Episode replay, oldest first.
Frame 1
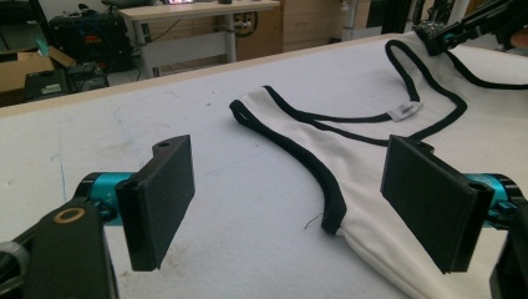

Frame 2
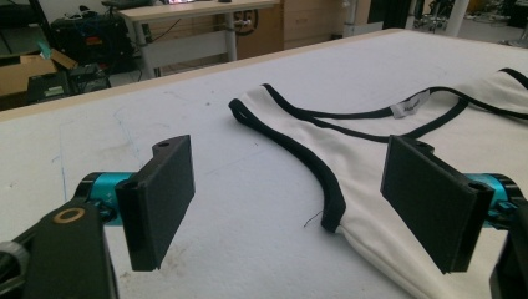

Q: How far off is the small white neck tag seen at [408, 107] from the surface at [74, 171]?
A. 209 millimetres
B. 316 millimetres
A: B. 316 millimetres
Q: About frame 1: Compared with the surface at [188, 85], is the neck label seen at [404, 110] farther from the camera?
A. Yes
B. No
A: B. No
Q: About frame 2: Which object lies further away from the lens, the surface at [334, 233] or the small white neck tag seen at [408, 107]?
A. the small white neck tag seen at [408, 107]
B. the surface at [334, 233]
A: A. the small white neck tag seen at [408, 107]
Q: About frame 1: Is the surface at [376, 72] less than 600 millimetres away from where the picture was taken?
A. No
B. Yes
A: B. Yes
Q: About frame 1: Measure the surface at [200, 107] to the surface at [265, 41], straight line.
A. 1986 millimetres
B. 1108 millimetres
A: A. 1986 millimetres
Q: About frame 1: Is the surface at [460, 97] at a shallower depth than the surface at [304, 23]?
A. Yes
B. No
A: A. Yes
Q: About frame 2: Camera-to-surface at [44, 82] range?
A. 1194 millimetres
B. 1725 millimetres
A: A. 1194 millimetres
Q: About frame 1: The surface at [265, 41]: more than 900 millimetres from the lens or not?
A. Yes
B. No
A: A. Yes
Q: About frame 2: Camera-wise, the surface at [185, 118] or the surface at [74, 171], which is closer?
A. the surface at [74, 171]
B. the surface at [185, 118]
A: A. the surface at [74, 171]
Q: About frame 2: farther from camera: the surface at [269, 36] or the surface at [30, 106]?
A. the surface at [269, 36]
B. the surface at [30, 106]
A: A. the surface at [269, 36]
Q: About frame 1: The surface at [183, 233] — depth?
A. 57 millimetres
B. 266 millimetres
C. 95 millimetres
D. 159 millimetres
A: D. 159 millimetres
